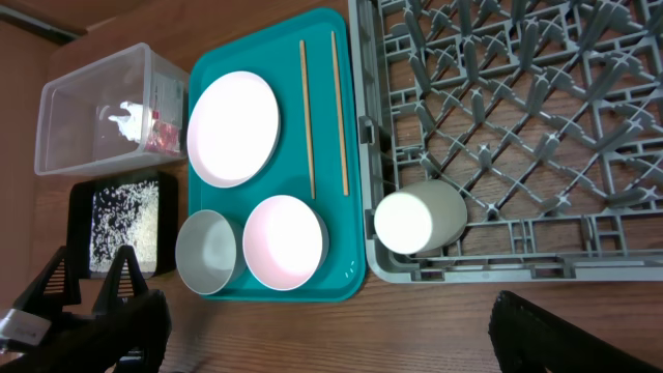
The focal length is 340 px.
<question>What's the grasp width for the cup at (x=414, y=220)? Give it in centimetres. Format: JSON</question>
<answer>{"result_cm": 6.3}</answer>
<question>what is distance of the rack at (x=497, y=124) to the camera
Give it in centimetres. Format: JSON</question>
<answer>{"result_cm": 36.9}</answer>
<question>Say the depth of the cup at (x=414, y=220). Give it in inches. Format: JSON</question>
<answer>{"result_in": 11.7}</answer>
